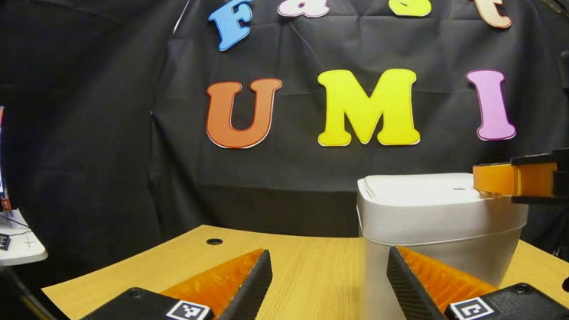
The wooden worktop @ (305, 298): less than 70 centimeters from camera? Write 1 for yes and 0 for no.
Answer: 1
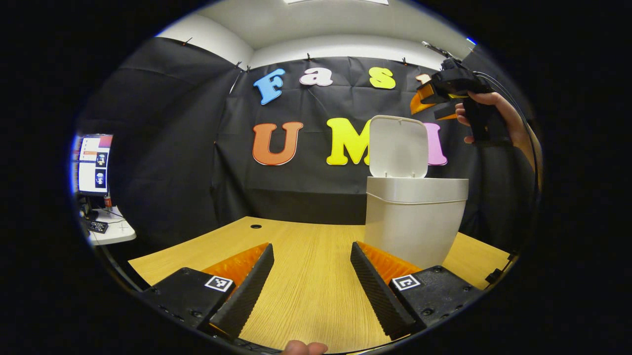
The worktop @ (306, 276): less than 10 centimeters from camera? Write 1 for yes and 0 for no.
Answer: 0
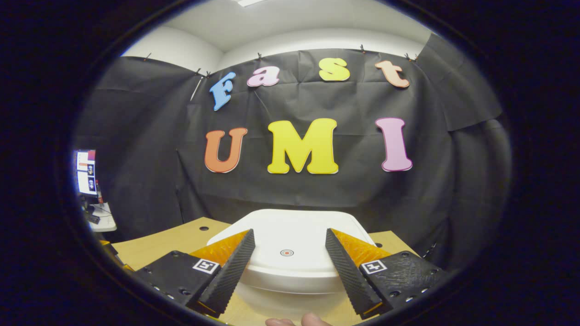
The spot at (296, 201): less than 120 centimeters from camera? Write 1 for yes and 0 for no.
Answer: 1
